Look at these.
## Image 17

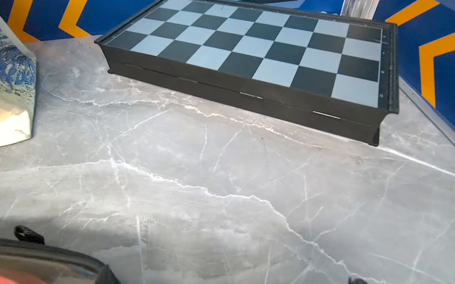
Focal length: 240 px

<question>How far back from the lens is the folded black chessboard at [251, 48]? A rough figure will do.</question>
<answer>Approx. 0.26 meters.</answer>
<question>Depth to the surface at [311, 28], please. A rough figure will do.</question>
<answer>Approx. 0.28 meters.</answer>
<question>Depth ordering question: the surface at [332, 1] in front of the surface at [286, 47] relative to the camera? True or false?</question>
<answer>False.</answer>
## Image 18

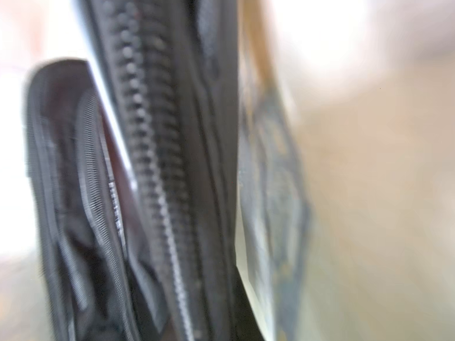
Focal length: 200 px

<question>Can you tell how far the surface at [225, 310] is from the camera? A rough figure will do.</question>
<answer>Approx. 0.06 meters.</answer>
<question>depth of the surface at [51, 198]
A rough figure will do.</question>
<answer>Approx. 0.11 meters.</answer>
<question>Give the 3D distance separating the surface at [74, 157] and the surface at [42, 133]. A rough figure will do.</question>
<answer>Approx. 0.02 meters.</answer>
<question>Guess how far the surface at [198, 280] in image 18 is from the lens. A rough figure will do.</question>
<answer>Approx. 0.05 meters.</answer>
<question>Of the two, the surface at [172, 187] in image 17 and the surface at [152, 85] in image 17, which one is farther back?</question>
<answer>The surface at [152, 85] in image 17.</answer>
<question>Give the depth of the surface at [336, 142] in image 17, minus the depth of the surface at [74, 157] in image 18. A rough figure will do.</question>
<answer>0.10 meters.</answer>
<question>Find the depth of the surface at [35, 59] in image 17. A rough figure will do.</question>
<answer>Approx. 0.33 meters.</answer>
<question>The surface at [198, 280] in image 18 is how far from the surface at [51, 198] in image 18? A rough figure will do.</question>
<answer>Approx. 0.11 meters.</answer>
